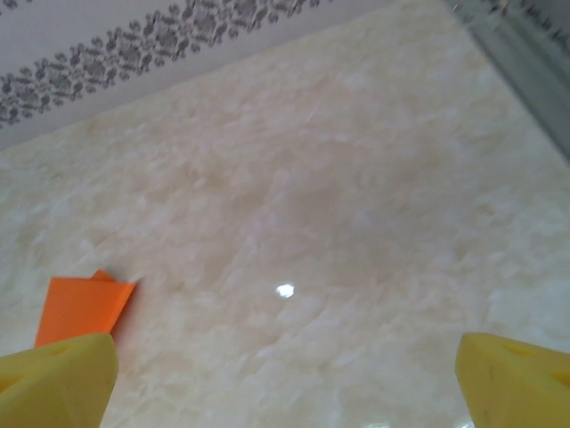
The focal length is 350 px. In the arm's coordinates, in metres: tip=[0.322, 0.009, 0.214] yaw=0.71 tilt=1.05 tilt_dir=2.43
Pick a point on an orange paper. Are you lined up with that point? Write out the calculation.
Orange paper: at (82, 305)
Spot straight below the gripper: (353, 410)
Error right in the picture: about -0.261 m
Error up in the picture: about 0.097 m
Picture right, in the arm's axes = (cos(yaw), sin(yaw)) = (cos(0.71), sin(0.71)) = (0.758, 0.652)
Picture up, in the arm's axes = (-sin(yaw), cos(yaw)) = (-0.652, 0.758)
Move = error right * picture right + error up * picture up = -0.261 * (0.758, 0.652) + 0.097 * (-0.652, 0.758) = (-0.261, -0.097) m
Target = tip + move = (0.322, 0.009) + (-0.261, -0.097) = (0.061, -0.088) m
Length of the move = sqrt((-0.261)^2 + (-0.097)^2) = 0.278 m
Lined up (within 0.02 m)? 0.278 >= 0.02, so no
